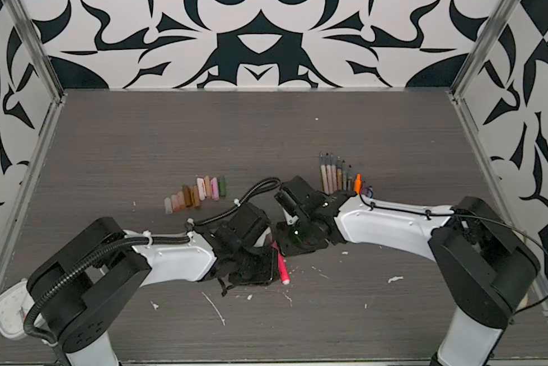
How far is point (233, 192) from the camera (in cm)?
101.1
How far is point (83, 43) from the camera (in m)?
1.149
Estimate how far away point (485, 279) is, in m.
0.476
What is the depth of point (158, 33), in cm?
113.1
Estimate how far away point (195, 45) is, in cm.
115.9
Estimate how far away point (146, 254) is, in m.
0.509
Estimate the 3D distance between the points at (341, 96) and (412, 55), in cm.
22.5
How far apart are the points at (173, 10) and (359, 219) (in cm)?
72.1
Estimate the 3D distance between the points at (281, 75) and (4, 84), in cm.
72.7
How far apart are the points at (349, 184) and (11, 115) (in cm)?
84.8
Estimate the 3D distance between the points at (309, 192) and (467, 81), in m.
0.749
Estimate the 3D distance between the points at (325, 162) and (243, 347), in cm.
47.1
